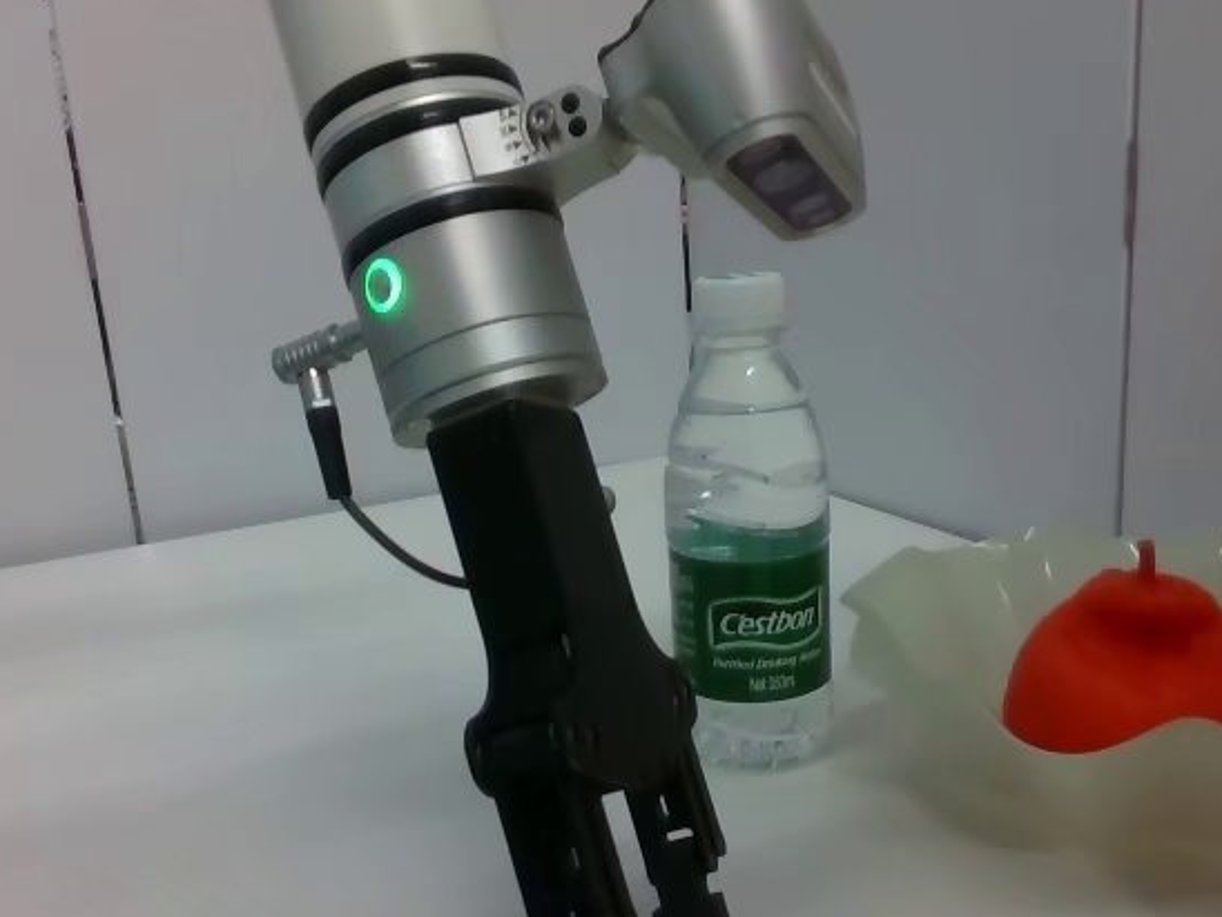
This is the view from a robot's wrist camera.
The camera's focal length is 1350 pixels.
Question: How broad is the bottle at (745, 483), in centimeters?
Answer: 5.6

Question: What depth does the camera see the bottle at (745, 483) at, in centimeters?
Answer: 46.3

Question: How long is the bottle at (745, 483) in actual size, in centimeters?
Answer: 17.4

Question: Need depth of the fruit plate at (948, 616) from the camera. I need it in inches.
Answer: 21.0

